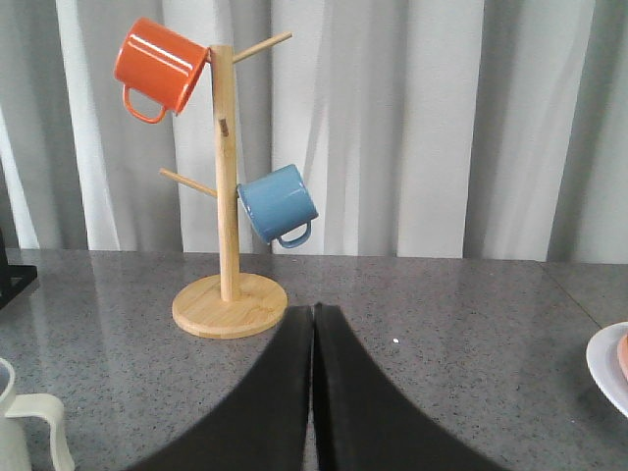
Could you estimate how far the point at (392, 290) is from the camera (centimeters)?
61.4
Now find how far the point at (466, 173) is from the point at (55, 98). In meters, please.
0.565
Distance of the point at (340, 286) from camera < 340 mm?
No
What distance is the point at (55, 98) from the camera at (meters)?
0.659
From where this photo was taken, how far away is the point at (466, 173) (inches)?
25.9
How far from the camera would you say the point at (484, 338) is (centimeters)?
52.5
